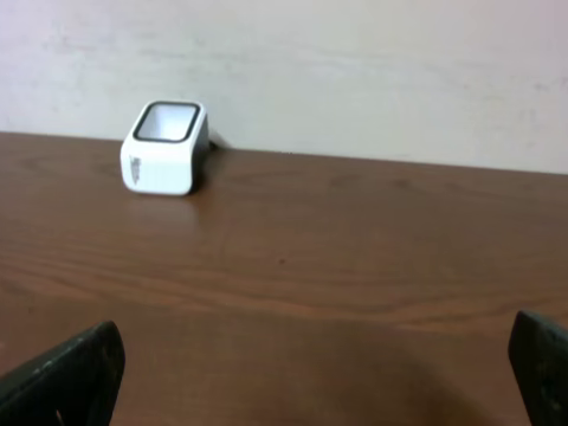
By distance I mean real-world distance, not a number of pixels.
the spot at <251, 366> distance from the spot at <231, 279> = 3.8 inches
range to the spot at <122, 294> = 13.5 inches
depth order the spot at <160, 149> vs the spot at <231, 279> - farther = the spot at <160, 149>
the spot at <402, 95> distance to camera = 21.2 inches
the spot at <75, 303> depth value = 13.1 inches
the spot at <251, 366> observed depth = 11.0 inches
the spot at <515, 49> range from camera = 19.1 inches
